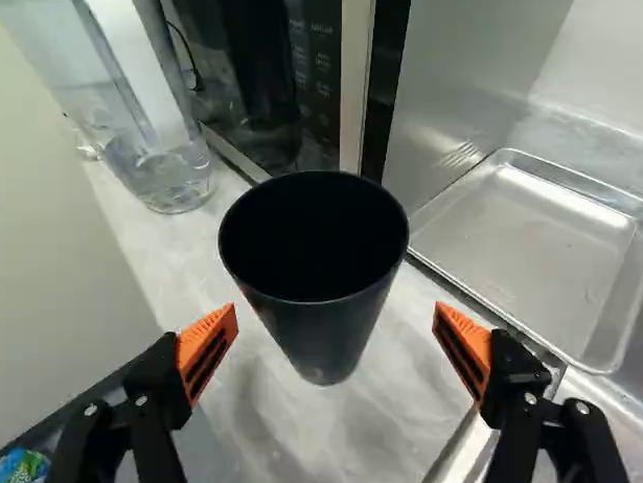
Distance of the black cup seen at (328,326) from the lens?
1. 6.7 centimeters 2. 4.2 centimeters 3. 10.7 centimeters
3
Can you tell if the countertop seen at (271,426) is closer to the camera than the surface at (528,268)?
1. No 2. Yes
2
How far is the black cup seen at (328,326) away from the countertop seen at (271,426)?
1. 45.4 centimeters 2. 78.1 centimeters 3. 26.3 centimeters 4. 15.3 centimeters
4
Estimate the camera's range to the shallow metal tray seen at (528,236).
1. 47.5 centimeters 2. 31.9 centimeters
2
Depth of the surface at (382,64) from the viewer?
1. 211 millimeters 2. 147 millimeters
2
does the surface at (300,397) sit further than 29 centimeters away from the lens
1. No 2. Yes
1
